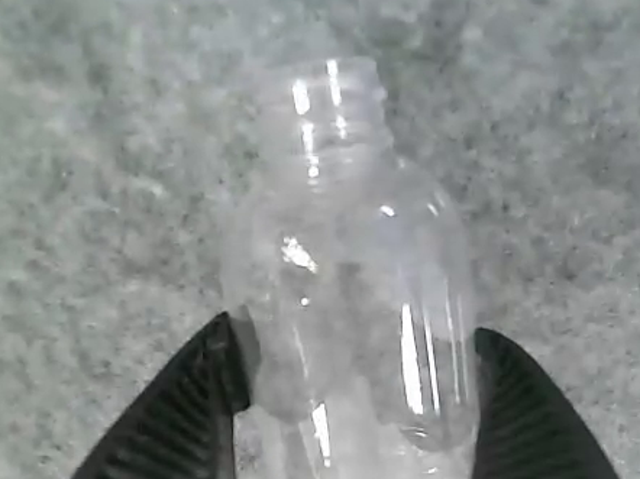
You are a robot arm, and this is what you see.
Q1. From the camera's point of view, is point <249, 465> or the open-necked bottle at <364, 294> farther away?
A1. point <249, 465>

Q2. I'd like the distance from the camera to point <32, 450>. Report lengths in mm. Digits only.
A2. 159

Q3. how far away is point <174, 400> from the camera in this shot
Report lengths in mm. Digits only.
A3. 106

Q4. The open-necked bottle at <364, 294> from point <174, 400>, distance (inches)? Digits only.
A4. 1.6

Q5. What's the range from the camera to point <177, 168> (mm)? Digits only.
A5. 127

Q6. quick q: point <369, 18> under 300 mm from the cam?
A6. Yes.

